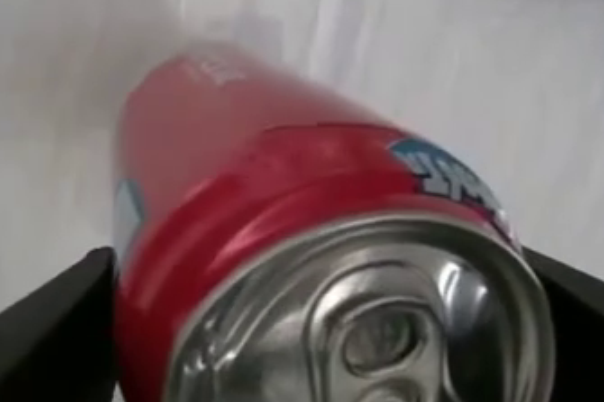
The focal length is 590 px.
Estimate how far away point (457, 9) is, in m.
0.181
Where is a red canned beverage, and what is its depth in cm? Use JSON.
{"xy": [334, 323], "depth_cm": 6.8}
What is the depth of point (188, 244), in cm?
7.0
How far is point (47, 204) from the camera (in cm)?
17.3
